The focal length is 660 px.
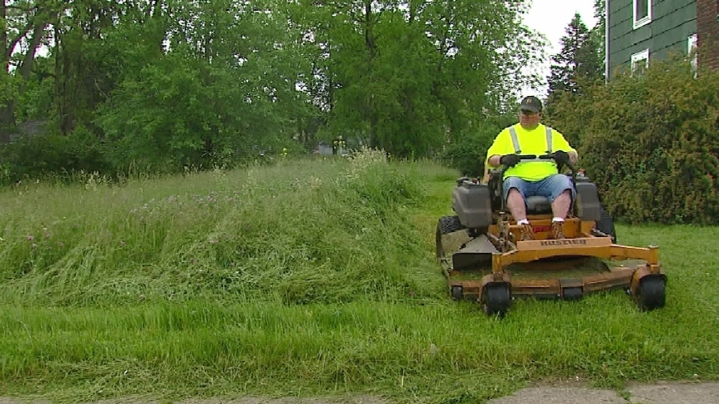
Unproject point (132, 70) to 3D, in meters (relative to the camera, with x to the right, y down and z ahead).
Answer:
(-7.70, -4.46, 22.04)

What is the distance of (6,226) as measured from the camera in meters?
7.23

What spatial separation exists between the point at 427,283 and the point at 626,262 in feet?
5.68

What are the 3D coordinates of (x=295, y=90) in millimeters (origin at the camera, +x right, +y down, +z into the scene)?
(-2335, -4043, 23755)

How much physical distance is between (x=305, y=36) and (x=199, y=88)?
36.1 ft

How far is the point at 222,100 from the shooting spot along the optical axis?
2096cm

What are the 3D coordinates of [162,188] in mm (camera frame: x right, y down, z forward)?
(-2847, -199, 9406)

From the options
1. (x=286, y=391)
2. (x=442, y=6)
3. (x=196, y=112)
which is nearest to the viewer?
(x=286, y=391)

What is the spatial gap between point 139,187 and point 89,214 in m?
1.99

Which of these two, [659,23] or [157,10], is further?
[157,10]

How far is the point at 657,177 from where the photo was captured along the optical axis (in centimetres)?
898

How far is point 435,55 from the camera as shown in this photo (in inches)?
1100

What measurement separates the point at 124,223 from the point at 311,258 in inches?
86.7

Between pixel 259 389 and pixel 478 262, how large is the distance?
7.59ft

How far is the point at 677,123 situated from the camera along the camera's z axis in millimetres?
8860

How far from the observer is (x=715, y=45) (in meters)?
12.8

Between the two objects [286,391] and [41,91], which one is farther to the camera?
[41,91]

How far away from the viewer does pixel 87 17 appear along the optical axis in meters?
25.8

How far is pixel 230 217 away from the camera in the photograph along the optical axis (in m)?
6.94

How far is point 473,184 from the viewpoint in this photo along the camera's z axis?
5.91 m

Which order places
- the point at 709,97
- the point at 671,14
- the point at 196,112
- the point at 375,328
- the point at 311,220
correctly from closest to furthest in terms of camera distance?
the point at 375,328 < the point at 311,220 < the point at 709,97 < the point at 671,14 < the point at 196,112

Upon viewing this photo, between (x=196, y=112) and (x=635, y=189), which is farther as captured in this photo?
(x=196, y=112)

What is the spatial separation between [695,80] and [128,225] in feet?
24.8
